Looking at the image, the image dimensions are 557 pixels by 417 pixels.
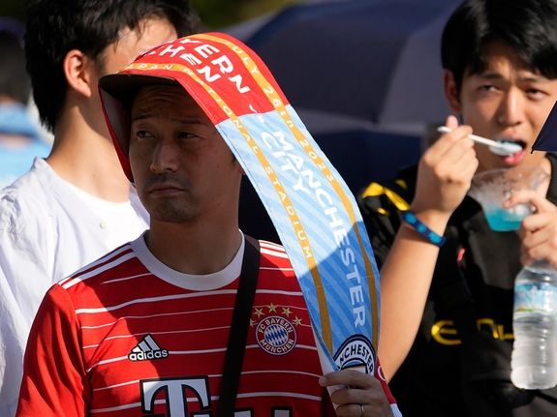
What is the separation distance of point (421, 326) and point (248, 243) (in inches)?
54.5

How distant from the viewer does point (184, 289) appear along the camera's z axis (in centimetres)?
640

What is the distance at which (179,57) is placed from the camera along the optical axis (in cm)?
626

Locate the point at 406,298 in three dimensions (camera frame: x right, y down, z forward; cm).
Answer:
(36, 25, 775)

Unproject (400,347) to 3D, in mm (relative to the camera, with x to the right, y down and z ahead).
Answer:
(342, 391, 7689)

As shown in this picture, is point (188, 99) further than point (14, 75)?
No

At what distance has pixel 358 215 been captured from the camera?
634 centimetres

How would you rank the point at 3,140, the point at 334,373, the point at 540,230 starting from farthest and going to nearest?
the point at 3,140
the point at 540,230
the point at 334,373

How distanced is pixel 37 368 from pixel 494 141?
2.60 m

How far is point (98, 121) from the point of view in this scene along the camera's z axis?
7880 millimetres

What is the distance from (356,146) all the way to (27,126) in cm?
190

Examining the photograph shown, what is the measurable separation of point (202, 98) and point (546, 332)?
6.57 feet

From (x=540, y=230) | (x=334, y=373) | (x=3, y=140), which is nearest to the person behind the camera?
(x=334, y=373)

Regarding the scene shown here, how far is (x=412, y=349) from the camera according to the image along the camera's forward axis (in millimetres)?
8044

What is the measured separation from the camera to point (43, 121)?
8319mm

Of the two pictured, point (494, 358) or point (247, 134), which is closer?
point (247, 134)

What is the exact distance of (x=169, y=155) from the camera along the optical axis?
250 inches

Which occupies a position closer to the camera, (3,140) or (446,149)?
(446,149)

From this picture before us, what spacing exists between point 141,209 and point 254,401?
1.90 meters

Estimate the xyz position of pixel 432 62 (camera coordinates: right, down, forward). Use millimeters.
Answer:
(756, -718, 13439)

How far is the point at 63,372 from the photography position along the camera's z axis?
20.0 ft

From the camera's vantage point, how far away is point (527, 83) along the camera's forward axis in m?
8.34

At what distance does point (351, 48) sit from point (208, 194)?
7.18m
